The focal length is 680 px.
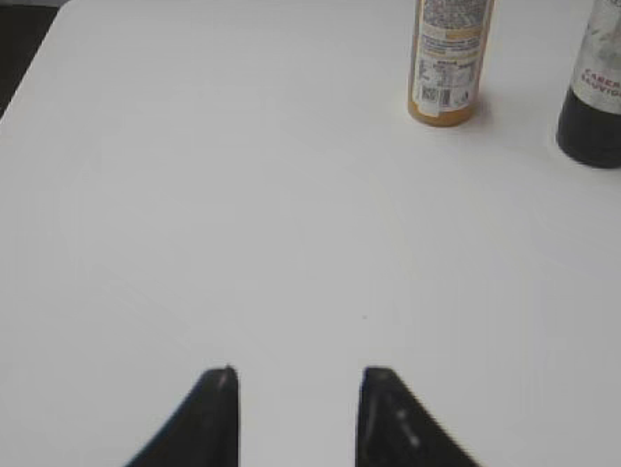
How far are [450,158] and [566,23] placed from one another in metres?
0.190

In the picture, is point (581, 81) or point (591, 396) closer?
point (591, 396)

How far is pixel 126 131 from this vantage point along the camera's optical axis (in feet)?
1.550

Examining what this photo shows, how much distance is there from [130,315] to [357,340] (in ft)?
0.404

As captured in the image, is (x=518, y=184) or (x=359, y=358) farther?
(x=518, y=184)

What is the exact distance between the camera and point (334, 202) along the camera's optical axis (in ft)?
1.387

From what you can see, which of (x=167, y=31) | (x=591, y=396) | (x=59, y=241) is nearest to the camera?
(x=591, y=396)

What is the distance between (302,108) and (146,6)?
19.7 cm

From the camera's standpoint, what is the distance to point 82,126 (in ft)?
1.569

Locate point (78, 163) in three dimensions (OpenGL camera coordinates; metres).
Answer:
(-0.154, 0.046, -0.451)

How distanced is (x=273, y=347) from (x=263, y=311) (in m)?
0.024

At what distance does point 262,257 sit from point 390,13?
0.277 m

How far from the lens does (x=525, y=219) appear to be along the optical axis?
0.410 m

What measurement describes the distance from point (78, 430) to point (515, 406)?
0.208m

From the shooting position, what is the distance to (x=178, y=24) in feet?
1.850

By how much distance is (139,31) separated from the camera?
0.559 m

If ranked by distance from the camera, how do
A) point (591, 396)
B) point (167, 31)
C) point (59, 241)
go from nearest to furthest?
point (591, 396), point (59, 241), point (167, 31)

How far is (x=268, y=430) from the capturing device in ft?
1.057

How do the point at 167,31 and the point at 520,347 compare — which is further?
the point at 167,31

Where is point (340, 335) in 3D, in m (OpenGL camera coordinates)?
(0.016, -0.053, -0.357)

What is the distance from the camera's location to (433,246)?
397 millimetres

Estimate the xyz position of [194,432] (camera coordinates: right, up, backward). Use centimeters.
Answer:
(-1.6, -2.7, -9.2)

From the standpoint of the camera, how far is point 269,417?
0.327m
